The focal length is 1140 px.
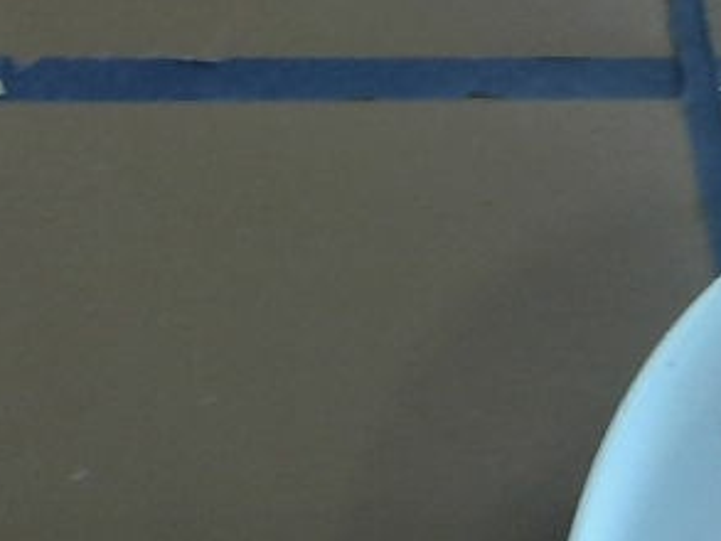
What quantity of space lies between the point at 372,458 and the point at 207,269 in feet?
0.151

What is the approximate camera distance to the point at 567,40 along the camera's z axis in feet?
0.784

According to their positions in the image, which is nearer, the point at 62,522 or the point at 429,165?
the point at 62,522

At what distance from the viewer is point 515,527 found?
0.209m

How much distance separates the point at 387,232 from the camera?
221mm

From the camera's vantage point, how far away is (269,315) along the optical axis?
21.4 cm

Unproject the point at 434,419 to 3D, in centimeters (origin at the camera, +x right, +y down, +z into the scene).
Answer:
(1.4, 2.7, 21.3)

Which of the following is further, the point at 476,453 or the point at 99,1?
the point at 99,1

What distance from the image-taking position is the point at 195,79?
9.05 inches

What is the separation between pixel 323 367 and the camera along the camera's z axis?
0.694 ft

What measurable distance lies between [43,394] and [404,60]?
0.094m

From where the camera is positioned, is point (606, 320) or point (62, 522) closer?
point (62, 522)

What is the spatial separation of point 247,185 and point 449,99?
1.76 inches

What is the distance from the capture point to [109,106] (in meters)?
0.229

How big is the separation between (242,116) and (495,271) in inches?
2.30

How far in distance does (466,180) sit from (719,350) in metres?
0.059

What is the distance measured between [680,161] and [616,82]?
0.022 metres

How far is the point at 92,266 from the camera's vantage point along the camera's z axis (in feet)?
0.713

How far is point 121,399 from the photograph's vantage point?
0.209 meters

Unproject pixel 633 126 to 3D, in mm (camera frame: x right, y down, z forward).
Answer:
(57, -30, 235)

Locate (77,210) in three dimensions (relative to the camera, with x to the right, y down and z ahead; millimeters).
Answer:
(-53, -12, 222)
